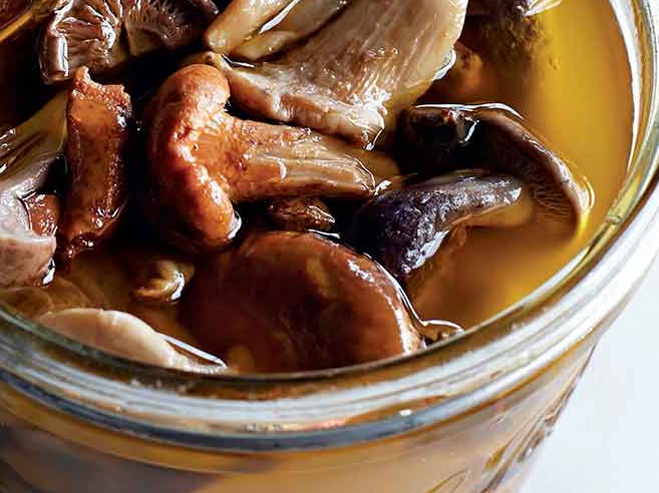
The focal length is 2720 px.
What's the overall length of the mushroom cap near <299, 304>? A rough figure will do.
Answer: Roughly 3 centimeters.
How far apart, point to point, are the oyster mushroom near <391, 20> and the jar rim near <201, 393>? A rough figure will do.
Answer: Roughly 7 centimeters.
